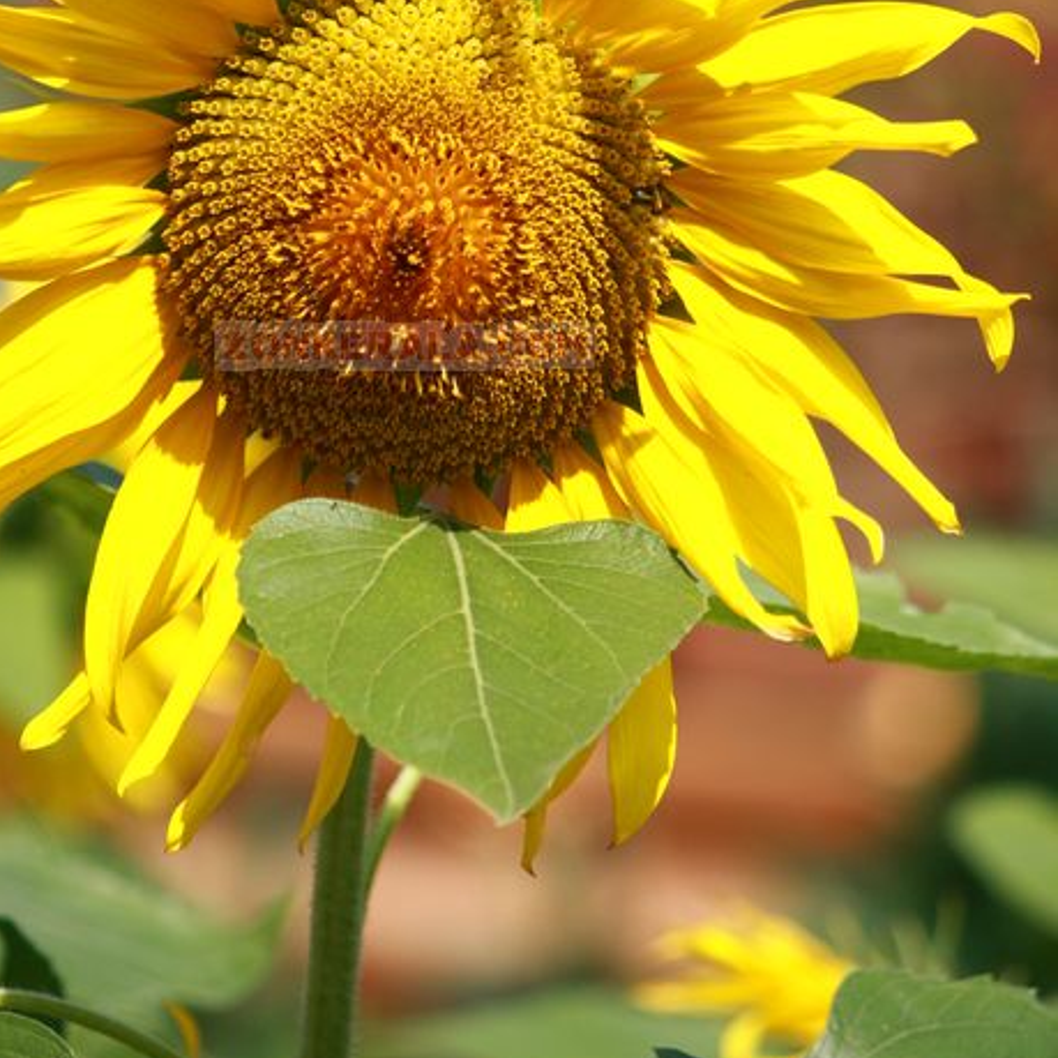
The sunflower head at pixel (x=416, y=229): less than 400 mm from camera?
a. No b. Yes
a.
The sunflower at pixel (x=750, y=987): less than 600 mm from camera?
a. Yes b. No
b.
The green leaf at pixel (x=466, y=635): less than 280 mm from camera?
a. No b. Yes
a.
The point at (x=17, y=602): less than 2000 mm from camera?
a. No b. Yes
b.
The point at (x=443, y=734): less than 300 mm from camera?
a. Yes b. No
b.
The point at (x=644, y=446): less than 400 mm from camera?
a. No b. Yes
a.
